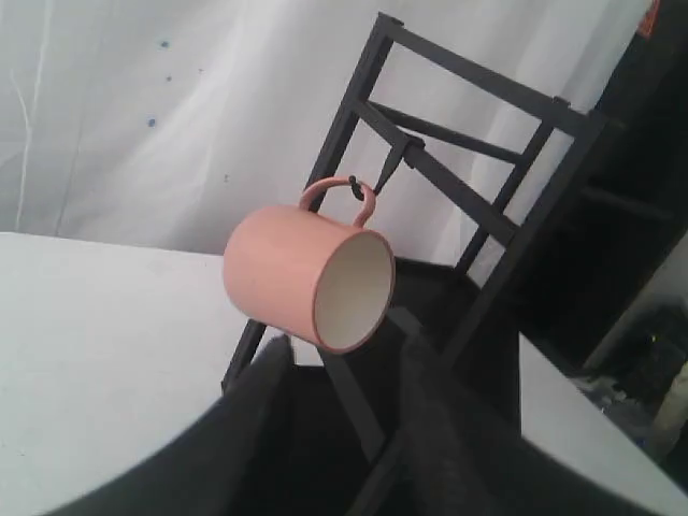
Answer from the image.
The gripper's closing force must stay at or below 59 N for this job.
How far is the hook at pixel (x=356, y=184) in front of your fingers, counting only the gripper's forward direction?
23.8 centimetres
How far to the side of the end effector does the hook at pixel (x=356, y=184) lie?
Right 0.7 centimetres
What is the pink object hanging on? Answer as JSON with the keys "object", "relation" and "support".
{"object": "pink object", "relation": "hanging on", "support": "black rack"}
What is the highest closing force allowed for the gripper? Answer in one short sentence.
The highest closing force allowed is 59 N.
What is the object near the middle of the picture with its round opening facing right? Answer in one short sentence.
It is a mug.
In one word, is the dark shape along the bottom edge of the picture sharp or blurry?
Blurry
